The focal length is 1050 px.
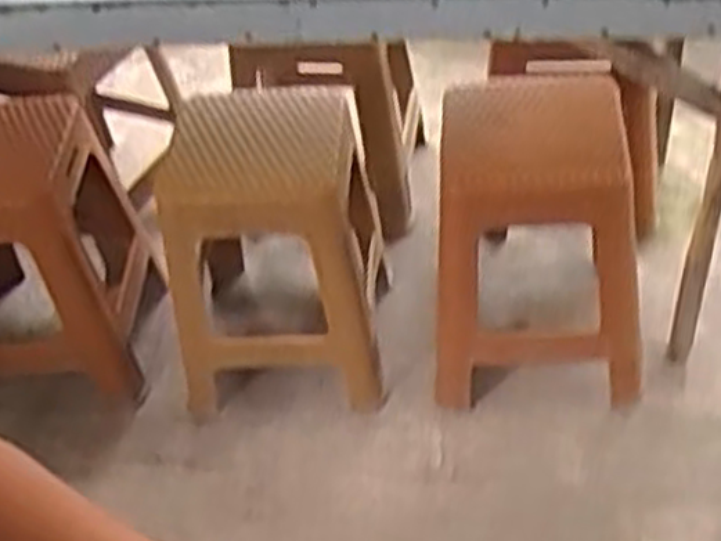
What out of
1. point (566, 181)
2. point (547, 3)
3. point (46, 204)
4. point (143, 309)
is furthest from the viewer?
point (143, 309)

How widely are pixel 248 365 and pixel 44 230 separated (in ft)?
1.351

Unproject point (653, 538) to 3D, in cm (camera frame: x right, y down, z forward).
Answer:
(46.7, 42.7, 165.2)

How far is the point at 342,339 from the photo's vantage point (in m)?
1.796

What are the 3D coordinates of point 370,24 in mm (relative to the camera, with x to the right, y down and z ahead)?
(13, -334, 1425)

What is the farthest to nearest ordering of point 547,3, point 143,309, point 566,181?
point 143,309, point 566,181, point 547,3

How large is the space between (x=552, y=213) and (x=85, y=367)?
3.021 feet

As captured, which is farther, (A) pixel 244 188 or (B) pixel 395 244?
(B) pixel 395 244

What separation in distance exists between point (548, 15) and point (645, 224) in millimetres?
850

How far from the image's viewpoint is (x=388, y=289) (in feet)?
7.087

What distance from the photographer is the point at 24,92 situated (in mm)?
1946

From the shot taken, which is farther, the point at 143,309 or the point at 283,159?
the point at 143,309

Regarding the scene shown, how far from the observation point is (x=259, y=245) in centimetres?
218.1

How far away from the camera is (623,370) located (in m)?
1.822

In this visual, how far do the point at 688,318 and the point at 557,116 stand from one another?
468mm

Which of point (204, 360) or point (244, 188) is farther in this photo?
point (204, 360)

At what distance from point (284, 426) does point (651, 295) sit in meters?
0.751

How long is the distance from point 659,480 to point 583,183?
1.715 feet

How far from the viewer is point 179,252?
5.836ft

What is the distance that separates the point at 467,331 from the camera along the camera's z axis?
1.780m

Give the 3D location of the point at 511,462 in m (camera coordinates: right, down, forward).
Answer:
(0.256, 0.326, 1.771)

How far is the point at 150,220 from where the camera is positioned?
2113mm

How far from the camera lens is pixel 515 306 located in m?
2.166
